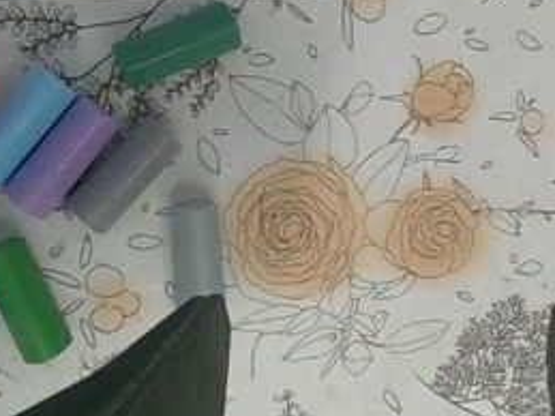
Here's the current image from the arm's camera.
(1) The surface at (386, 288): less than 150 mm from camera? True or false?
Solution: false
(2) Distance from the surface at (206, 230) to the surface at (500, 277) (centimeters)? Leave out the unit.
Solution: 9.0
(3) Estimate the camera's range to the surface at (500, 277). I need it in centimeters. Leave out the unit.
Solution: 26.9
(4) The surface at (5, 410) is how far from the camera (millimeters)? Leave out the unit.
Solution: 246
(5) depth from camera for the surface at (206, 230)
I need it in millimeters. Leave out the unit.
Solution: 242
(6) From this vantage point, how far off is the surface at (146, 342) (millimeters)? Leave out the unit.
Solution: 128
